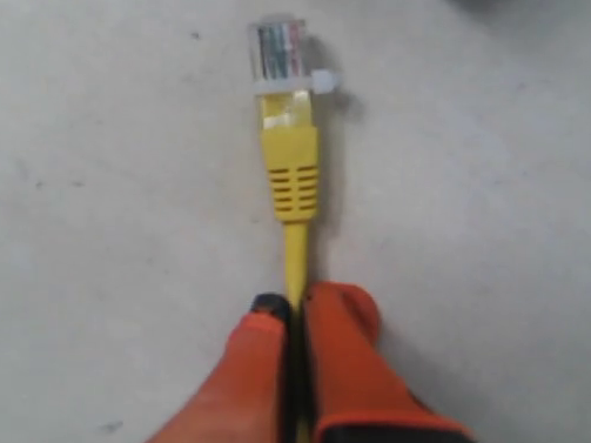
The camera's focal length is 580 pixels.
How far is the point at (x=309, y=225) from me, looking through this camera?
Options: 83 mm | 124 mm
124 mm

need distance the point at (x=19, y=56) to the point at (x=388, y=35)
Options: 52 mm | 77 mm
77 mm

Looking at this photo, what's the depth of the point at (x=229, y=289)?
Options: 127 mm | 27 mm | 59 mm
127 mm

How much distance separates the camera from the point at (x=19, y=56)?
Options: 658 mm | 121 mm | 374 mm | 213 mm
121 mm

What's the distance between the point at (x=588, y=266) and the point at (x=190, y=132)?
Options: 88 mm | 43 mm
88 mm

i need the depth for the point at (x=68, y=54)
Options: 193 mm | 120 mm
120 mm

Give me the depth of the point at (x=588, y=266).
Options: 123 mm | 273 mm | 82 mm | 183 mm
123 mm

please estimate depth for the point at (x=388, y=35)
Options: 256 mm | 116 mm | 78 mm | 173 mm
116 mm

